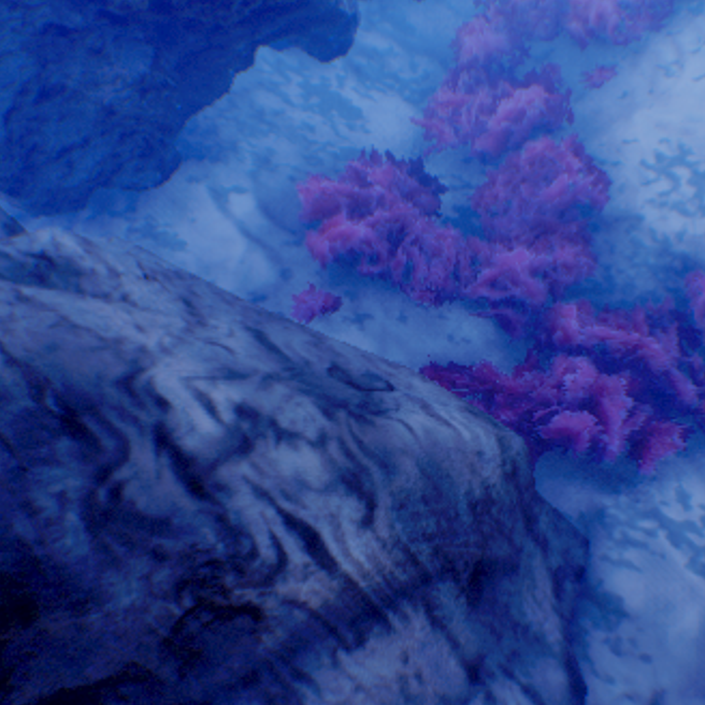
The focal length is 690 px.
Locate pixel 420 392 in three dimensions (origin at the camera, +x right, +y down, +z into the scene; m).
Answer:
(0.41, 0.25, 3.96)

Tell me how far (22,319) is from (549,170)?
6546 mm

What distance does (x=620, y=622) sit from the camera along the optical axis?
4.75 meters

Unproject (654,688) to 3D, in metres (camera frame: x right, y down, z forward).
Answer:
(2.11, 2.35, 4.37)

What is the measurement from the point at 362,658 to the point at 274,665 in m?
0.45

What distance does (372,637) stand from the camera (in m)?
3.39

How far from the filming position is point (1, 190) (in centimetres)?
759

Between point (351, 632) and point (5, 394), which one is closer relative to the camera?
point (5, 394)

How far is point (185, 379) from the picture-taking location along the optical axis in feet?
10.6

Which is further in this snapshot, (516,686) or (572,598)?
(572,598)

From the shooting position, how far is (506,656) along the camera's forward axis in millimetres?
4090

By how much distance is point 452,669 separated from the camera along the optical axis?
12.1 feet

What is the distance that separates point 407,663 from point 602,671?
1820 mm

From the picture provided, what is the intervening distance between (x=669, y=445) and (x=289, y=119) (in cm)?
652

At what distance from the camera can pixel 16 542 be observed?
260cm

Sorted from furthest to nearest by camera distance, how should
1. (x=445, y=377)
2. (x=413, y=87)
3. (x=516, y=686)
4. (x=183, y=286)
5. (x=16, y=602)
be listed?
(x=413, y=87) > (x=445, y=377) > (x=183, y=286) > (x=516, y=686) > (x=16, y=602)

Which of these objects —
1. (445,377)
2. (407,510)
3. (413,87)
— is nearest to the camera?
(407,510)

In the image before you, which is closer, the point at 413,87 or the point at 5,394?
the point at 5,394

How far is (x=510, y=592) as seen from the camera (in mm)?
4123

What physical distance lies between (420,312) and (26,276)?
13.4 feet

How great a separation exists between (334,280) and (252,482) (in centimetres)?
460

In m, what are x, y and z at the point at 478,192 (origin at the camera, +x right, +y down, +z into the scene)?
(1.59, -1.92, 8.54)

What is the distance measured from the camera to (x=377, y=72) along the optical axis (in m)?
10.4
